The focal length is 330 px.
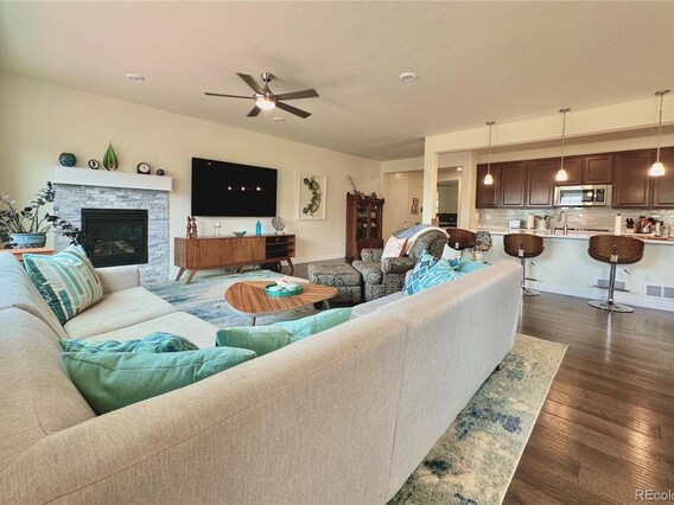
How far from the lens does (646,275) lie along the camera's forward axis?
169 inches

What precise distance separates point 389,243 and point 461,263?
1.77 metres

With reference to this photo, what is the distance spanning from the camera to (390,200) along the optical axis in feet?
30.7

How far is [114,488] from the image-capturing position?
0.47 metres

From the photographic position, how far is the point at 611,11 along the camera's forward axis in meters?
2.40

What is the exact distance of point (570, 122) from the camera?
14.9 ft

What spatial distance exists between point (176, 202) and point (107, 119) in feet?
4.55

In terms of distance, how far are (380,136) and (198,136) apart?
3159mm

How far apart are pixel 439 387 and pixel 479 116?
14.7 feet

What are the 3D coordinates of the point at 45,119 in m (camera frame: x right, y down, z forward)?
(-3.56, -1.63, 4.02)

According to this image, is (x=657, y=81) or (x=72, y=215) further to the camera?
(x=72, y=215)

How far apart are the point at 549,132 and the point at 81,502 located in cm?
579

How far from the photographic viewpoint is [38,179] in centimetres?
402

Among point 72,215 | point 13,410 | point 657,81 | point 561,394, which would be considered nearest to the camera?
point 13,410

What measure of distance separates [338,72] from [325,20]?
922mm

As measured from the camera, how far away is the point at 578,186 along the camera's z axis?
18.7 ft

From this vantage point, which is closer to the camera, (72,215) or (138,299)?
(138,299)

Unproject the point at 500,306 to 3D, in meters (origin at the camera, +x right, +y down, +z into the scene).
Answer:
(1.01, 0.34, 2.09)

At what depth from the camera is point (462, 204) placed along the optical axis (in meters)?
6.80

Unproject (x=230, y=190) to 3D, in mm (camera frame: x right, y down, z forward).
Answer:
(-1874, -1095, 5840)

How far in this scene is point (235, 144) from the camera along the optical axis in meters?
5.90

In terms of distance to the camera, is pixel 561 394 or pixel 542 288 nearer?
pixel 561 394

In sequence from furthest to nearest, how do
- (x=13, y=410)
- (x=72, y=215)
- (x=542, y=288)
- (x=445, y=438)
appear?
(x=542, y=288) > (x=72, y=215) > (x=445, y=438) > (x=13, y=410)
